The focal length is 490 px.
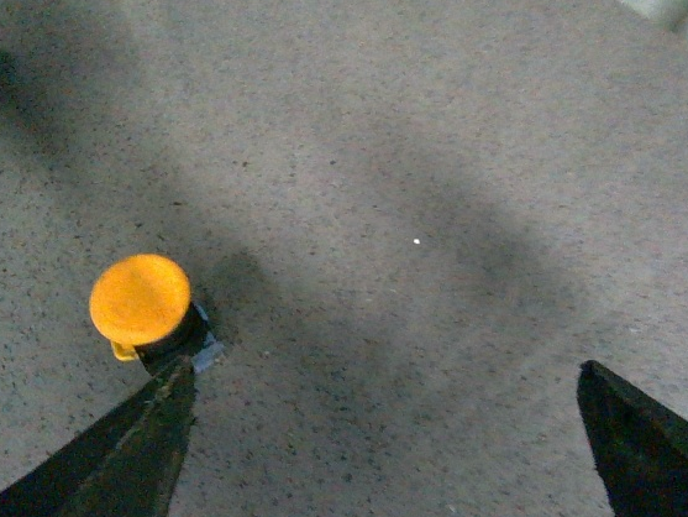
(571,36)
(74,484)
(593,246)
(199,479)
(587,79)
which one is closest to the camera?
(74,484)

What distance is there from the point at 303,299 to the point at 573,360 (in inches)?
5.99

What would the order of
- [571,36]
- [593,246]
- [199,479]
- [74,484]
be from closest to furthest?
[74,484] < [199,479] < [593,246] < [571,36]

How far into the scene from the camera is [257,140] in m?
0.331

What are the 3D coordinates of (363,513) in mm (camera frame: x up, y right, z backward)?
(-117, 9, -223)

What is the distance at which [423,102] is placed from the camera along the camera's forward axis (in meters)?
0.359

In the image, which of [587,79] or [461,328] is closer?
[461,328]

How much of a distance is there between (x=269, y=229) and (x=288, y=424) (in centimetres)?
11.5

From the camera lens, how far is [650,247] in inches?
12.11

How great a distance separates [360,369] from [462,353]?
57 millimetres

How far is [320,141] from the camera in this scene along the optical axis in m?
0.334

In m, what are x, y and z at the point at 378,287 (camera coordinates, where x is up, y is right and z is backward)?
(-0.017, 0.020, -0.281)

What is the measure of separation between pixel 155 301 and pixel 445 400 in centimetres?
15.0

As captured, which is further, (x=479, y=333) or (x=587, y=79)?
(x=587, y=79)

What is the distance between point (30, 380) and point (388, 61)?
1.038 ft

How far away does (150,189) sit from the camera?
12.03 inches

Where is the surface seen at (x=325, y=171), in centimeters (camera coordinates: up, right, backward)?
(5.7, -1.2, -32.1)

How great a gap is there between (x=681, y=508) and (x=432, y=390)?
0.602 ft

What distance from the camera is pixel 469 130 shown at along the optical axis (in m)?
0.348

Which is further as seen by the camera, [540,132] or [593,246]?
[540,132]

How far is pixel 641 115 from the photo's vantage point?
14.56 inches

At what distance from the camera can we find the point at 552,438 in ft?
0.802

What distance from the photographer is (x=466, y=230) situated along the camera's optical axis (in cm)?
30.5
